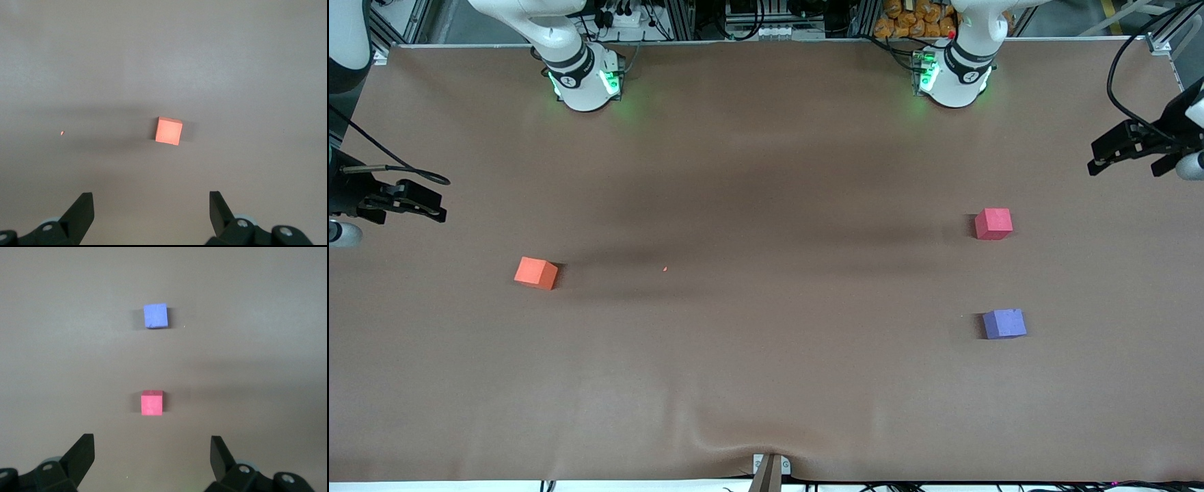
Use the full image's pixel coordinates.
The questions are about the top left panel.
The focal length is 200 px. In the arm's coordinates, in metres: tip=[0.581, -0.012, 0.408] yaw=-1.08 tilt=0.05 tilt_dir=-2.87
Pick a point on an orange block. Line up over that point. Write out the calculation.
Orange block: at (169, 131)
Spot straight below the gripper: (160, 123)
Error right in the image ≈ 0.023 m
Error up in the image ≈ -0.020 m
Image right, in the arm's axes = (cos(yaw), sin(yaw)) = (cos(-1.08), sin(-1.08)) = (0.471, -0.882)
Image up, in the arm's axes = (-sin(yaw), cos(yaw)) = (0.882, 0.471)
Move = error right · image right + error up · image up = 0.023 · (0.471, -0.882) + (-0.020) · (0.882, 0.471) = (-0.007, -0.030) m
Goal = tip + move = (0.581, -0.012) + (-0.007, -0.030) = (0.574, -0.042) m
Length of the move = √((-0.007)² + (-0.030)²) = 0.031 m
Lined up before moving (within 0.02 m)? 0.031 ≥ 0.02, so no
